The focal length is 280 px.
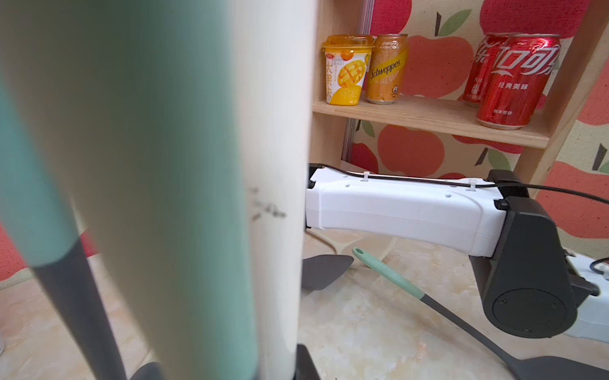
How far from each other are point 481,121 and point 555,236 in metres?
0.288

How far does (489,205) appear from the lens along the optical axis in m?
0.256

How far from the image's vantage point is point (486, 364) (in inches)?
14.40

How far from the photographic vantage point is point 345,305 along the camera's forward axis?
1.375ft

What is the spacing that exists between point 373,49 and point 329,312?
1.472 ft

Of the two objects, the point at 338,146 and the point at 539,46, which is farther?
the point at 338,146

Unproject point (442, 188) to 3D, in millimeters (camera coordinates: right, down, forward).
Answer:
(124, -1, 276)

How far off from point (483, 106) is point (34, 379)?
70.1cm

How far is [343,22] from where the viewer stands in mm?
612

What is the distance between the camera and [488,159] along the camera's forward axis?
2.296 ft

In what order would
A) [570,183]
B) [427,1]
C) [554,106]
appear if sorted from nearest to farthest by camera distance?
[554,106] < [570,183] < [427,1]

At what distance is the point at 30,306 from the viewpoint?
1.138 ft

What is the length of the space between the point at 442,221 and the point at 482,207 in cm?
3.1

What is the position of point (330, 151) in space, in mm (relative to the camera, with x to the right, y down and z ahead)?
(61, -94, 739)

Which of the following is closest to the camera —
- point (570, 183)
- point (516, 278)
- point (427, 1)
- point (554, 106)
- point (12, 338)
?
point (516, 278)

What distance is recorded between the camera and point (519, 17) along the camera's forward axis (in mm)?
605

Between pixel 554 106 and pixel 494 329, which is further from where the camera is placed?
pixel 554 106

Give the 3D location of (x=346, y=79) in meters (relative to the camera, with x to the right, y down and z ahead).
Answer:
(0.074, -0.196, 0.549)

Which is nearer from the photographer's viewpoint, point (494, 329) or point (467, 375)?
point (467, 375)

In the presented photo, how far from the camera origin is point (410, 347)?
37.4 cm

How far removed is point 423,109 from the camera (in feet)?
1.874

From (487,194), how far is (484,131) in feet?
0.766

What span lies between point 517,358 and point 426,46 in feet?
2.043
